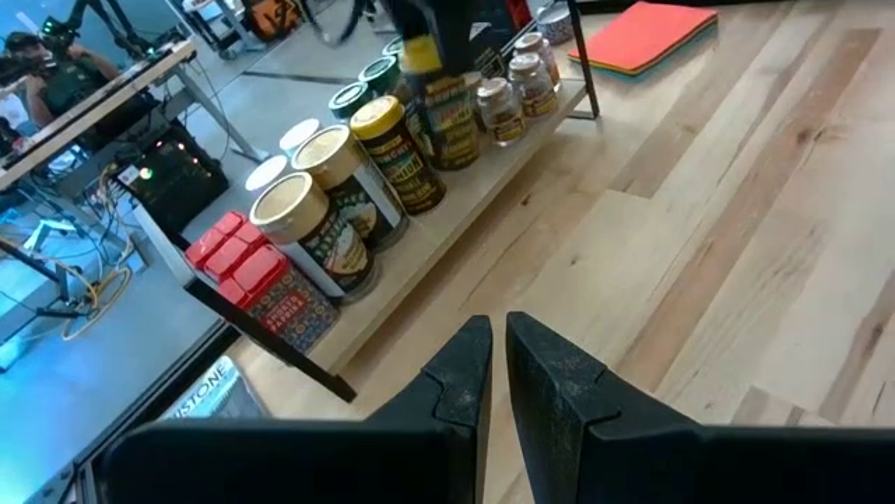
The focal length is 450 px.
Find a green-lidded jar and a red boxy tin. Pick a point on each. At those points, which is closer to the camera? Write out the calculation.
Green-lidded jar: pixel (353, 97), depth ≈ 44.4 cm
Red boxy tin: pixel (266, 287), depth ≈ 35.3 cm
Compare the depths: 35.3 < 44.4
Closer to the camera: red boxy tin
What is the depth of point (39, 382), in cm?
244.2
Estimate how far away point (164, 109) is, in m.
2.751
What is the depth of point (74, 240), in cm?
326.2
